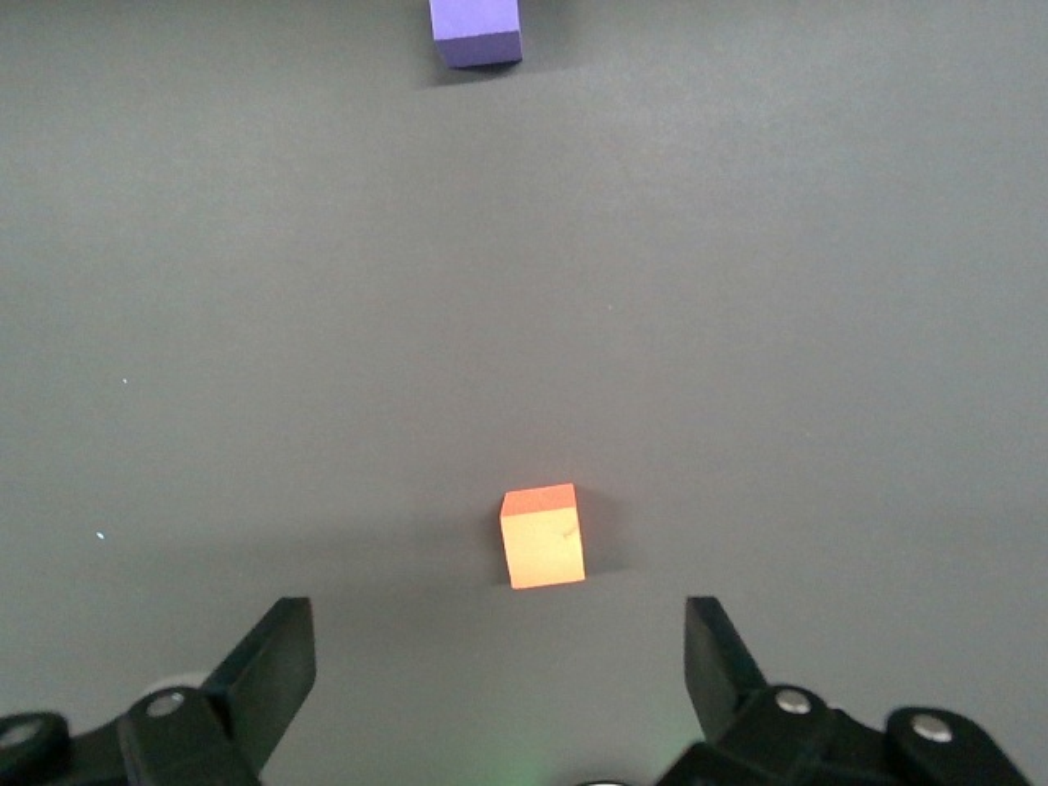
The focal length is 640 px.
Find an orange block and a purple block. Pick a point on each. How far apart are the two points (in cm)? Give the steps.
Orange block: at (541, 516), depth ≈ 50.2 cm
Purple block: at (475, 31), depth ≈ 44.5 cm
Difference in the image plane ≈ 35.6 cm
Depth difference = 50.2 - 44.5 = 5.7 cm
Total distance = sqrt(difference in the image plane^2 + depth difference^2) = sqrt(35.6^2 + 5.7^2) = 36.1 cm
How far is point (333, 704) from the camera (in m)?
0.603
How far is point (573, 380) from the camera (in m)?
0.541
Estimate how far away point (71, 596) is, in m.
0.595
